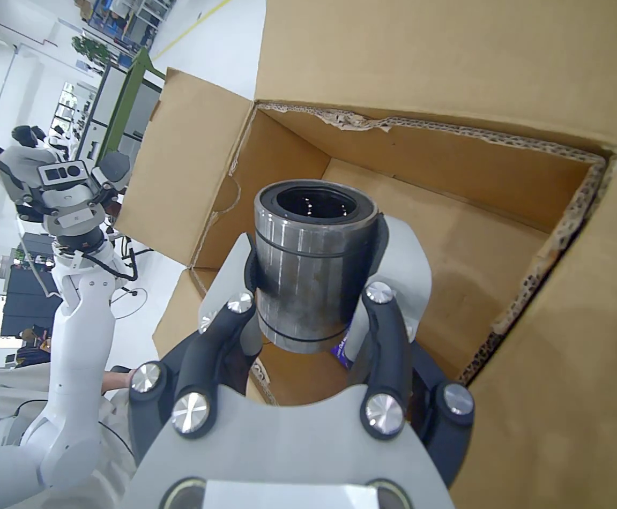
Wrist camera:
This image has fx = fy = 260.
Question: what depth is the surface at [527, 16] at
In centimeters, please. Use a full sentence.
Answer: The surface at [527, 16] appears at a camera distance of 10.1 centimeters.

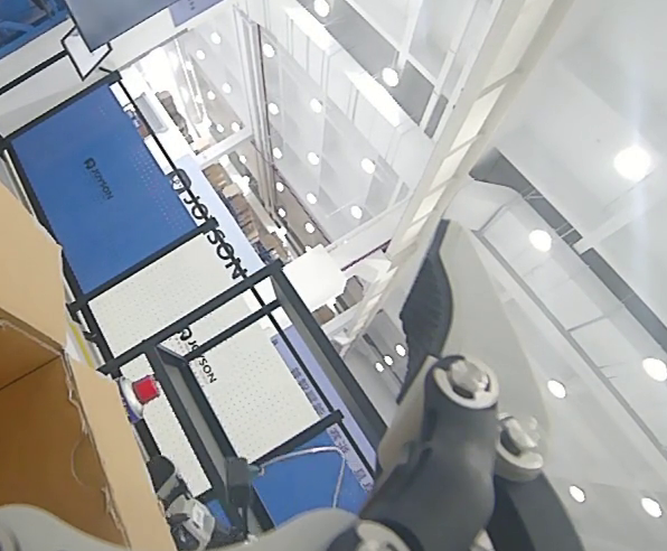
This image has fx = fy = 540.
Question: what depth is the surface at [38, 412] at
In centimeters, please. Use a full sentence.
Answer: The surface at [38, 412] appears at a camera distance of 48.8 centimeters.

